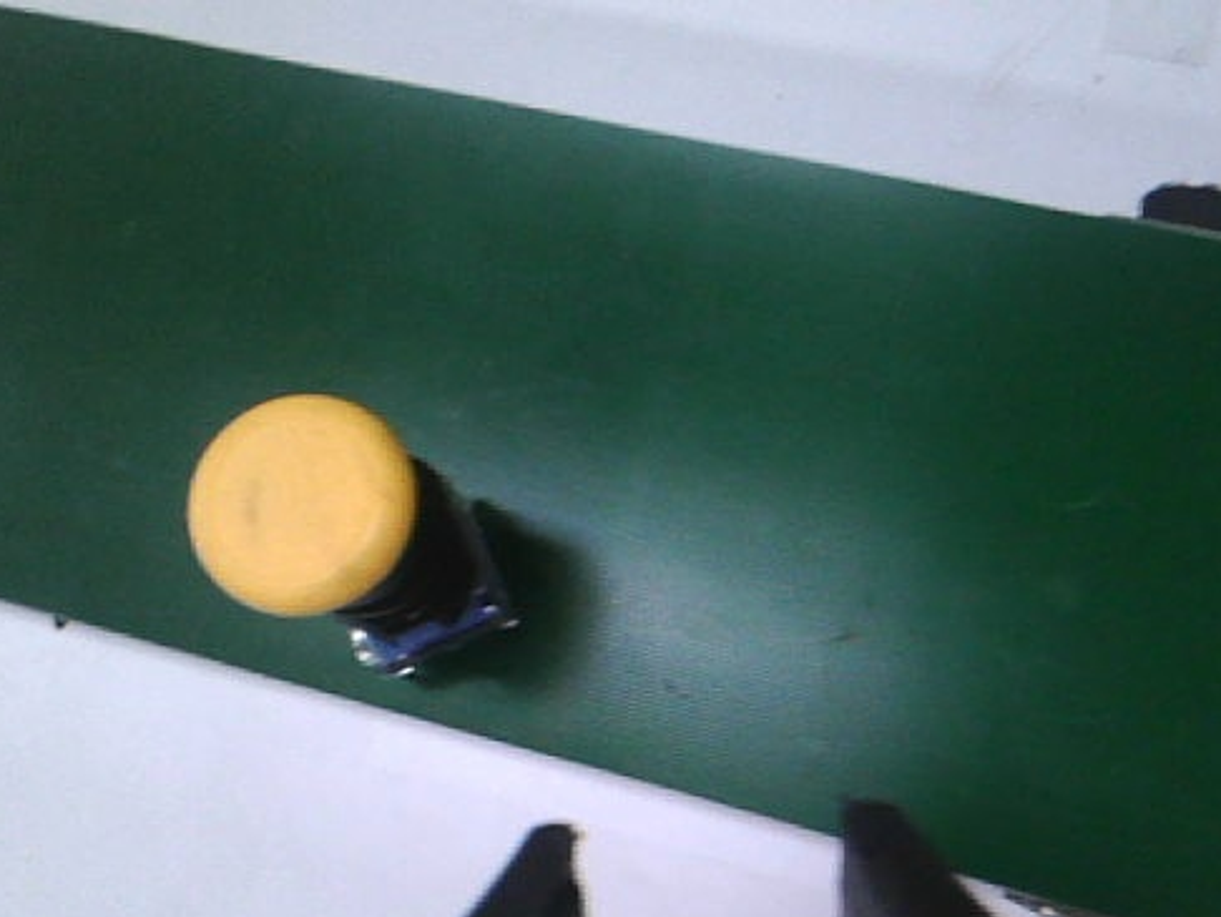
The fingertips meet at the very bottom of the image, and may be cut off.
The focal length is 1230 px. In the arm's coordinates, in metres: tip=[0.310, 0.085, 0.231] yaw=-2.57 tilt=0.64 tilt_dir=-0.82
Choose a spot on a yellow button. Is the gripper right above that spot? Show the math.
Yellow button: at (302, 488)
Going straight down, the gripper lands at: (820, 912)
Gap right in the image ≈ -0.075 m
Gap up in the image ≈ 0.070 m
Image right, in the arm's axes = (cos(yaw), sin(yaw)) = (cos(-2.57), sin(-2.57)) = (-0.841, -0.541)
Image up, in the arm's axes = (-sin(yaw), cos(yaw)) = (0.541, -0.841)
Move = gap right * image right + gap up * image up = -0.075 * (-0.841, -0.541) + 0.070 * (0.541, -0.841) = (0.101, -0.018) m
Goal = tip + move = (0.310, 0.085) + (0.101, -0.018) = (0.411, 0.067) m
Length of the move = sqrt(0.101^2 + (-0.018)^2) = 0.103 m
Lined up (within 0.02 m)? 0.103 >= 0.02, so no
